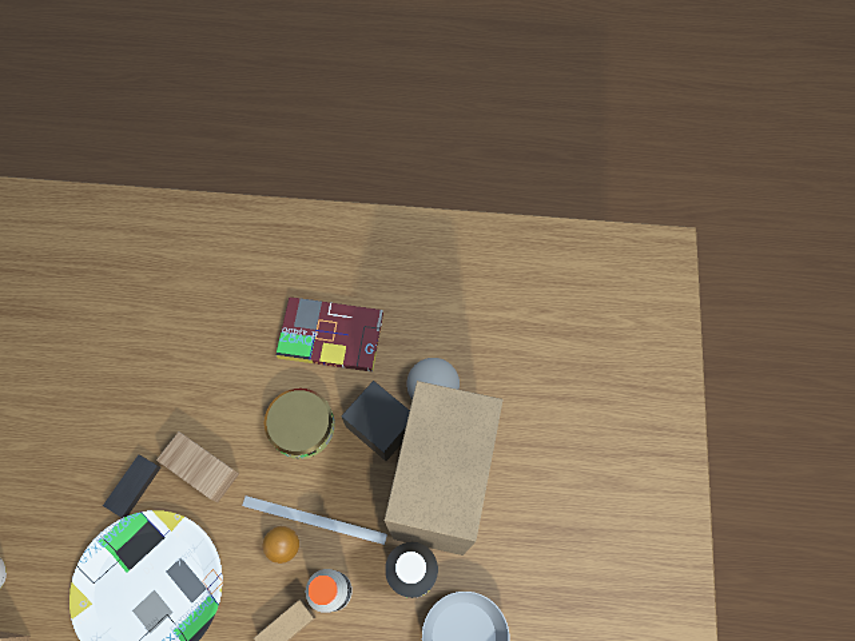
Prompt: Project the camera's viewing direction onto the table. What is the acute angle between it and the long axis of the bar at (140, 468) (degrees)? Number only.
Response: 28

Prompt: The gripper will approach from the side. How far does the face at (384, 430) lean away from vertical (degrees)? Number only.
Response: 90

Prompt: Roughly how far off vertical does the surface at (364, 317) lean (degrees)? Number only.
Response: 90

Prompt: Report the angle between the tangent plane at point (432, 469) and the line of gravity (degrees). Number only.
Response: 90

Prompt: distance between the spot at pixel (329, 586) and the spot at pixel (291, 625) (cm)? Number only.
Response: 9.7

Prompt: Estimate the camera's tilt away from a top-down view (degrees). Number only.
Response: 21

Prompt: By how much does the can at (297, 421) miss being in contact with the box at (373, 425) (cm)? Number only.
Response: 1.4

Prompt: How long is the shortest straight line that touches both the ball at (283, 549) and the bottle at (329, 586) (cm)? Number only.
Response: 3.7

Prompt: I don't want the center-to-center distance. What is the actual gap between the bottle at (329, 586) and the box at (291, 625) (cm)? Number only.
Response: 1.0

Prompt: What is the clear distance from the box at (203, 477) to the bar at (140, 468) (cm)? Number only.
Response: 0.6

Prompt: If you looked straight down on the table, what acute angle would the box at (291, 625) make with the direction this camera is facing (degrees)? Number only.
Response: 49

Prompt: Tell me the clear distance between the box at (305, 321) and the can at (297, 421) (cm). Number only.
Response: 4.2

